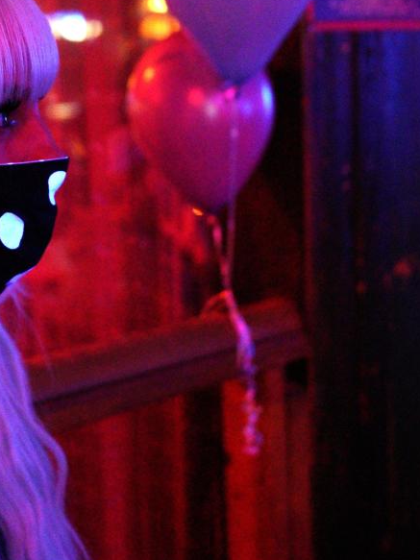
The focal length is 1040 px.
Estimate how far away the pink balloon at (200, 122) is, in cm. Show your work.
Edge pixels: (126, 88), (261, 157)
Real size ≈ 29.1 cm
Apparent size = sqrt((261 - 126)^2 + (157 - 88)^2) = 152 px
Depth = focal length * real size / apparent size = 1040 * 29.1 / 152 = 199.1 cm
